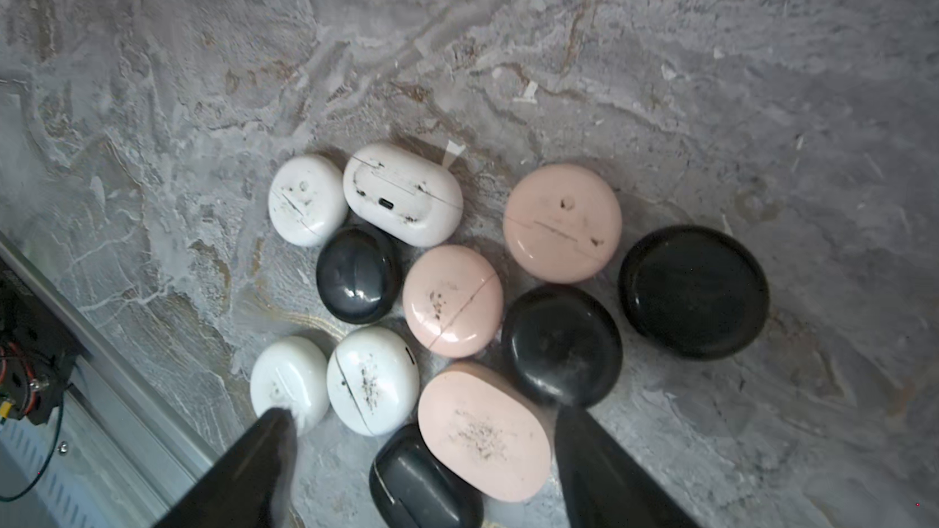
are my fingertips right of the pale oval case at (403, 193)?
yes
Does the pink case at (451, 297) lie more than 4 cm away from the gripper's fingertips in a direct line?
yes
I need the image direction: is the pale oval case at (403, 193) up or down from the pink case at (451, 297) in this shot?
up
